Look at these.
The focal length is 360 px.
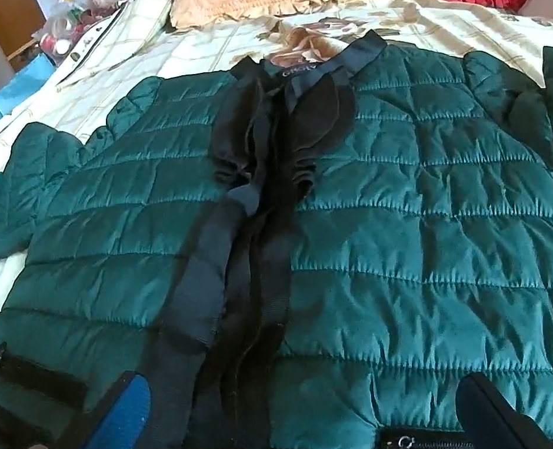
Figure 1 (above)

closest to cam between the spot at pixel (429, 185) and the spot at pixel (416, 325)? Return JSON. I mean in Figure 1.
{"estimate": "spot at pixel (416, 325)"}
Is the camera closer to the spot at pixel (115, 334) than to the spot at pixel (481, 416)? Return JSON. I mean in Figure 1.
{"estimate": false}
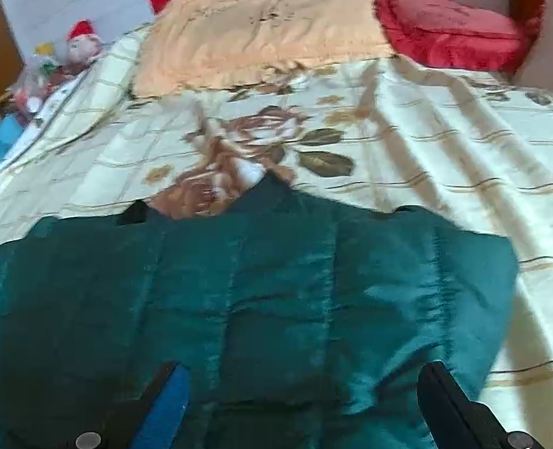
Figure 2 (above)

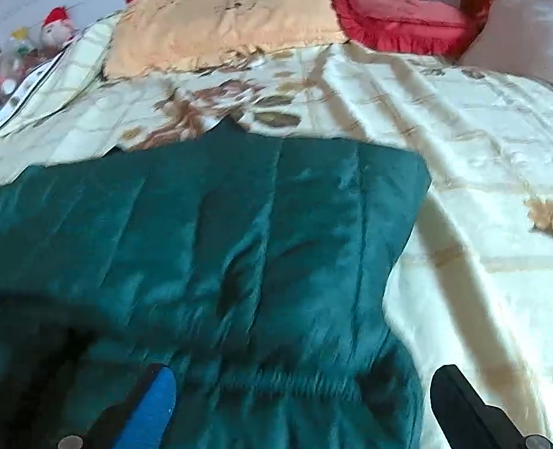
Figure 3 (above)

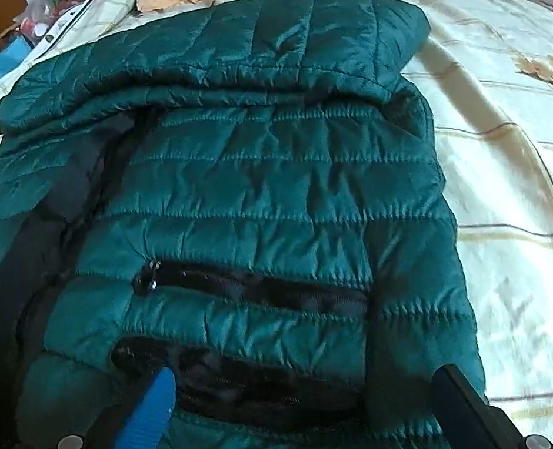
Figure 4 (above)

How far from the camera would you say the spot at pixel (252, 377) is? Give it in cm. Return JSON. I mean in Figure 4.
{"estimate_cm": 13.4}
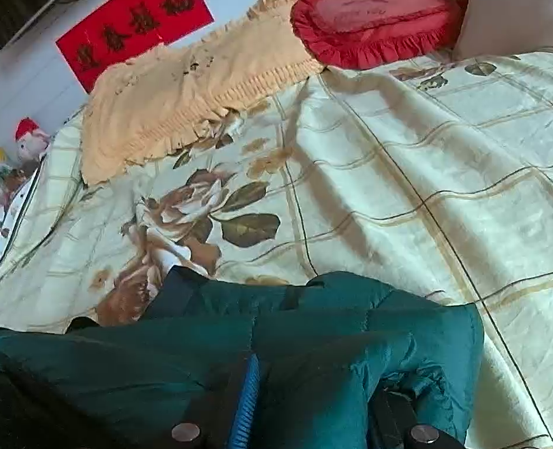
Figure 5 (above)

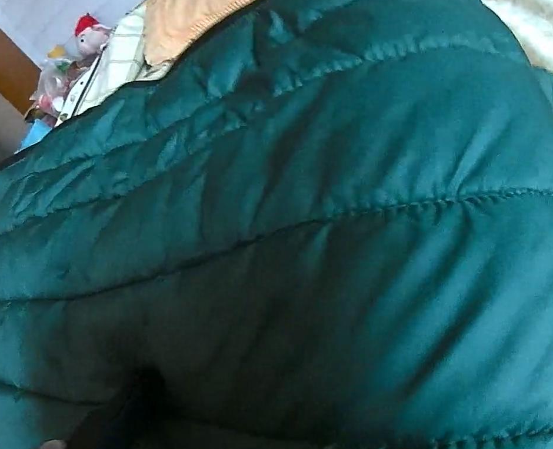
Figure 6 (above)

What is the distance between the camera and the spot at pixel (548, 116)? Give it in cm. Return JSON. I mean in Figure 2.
{"estimate_cm": 39.8}
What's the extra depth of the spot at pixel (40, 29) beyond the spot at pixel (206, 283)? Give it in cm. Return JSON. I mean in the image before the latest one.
{"estimate_cm": 65.9}
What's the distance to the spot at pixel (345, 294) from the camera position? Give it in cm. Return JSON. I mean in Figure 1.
{"estimate_cm": 17.3}
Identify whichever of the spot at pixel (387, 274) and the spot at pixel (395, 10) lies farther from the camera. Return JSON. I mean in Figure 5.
{"estimate": "spot at pixel (395, 10)"}
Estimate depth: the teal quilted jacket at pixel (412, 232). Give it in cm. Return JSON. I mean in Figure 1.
{"estimate_cm": 19.5}
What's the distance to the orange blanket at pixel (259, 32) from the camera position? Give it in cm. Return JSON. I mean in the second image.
{"estimate_cm": 81.9}
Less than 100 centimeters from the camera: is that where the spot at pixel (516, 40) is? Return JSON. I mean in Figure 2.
{"estimate": true}
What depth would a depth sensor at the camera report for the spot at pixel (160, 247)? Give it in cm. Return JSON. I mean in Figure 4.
{"estimate_cm": 18.5}
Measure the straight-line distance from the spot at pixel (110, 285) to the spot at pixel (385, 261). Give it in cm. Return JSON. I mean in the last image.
{"estimate_cm": 9.6}
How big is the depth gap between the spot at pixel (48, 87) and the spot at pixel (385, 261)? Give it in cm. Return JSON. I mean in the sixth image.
{"estimate_cm": 99.6}
